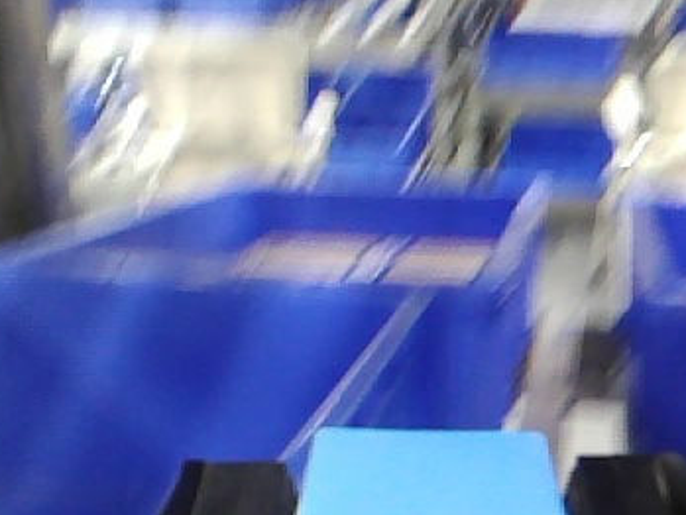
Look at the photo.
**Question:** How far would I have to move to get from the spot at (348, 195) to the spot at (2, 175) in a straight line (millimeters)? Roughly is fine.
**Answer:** 365 mm

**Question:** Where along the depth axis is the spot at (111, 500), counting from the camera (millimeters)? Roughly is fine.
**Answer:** 668 mm

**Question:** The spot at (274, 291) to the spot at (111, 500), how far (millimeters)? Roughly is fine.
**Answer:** 177 mm

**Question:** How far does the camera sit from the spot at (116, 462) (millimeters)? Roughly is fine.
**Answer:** 688 mm

